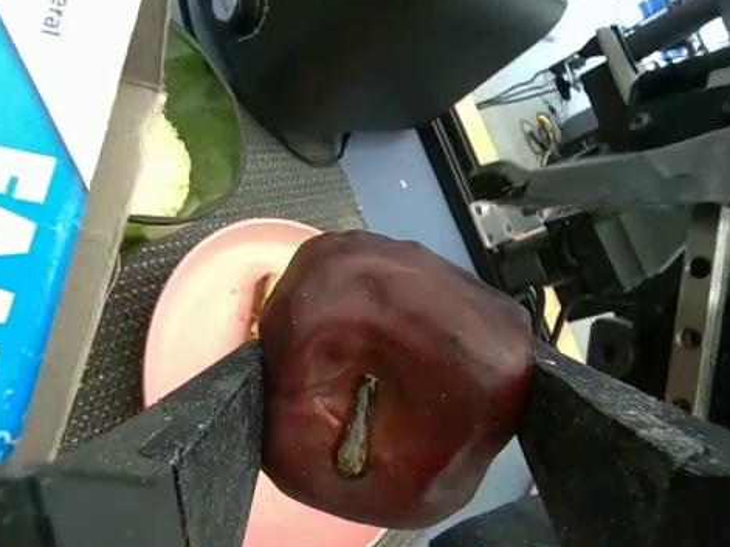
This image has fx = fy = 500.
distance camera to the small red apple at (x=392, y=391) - 9.0 cm
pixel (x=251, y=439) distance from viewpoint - 9.0 cm
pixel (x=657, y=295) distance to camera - 16.8 cm
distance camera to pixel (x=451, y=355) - 8.7 cm
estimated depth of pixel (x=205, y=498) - 7.0 cm
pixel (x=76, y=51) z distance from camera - 8.7 cm
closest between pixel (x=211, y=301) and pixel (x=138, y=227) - pixel (x=138, y=227)
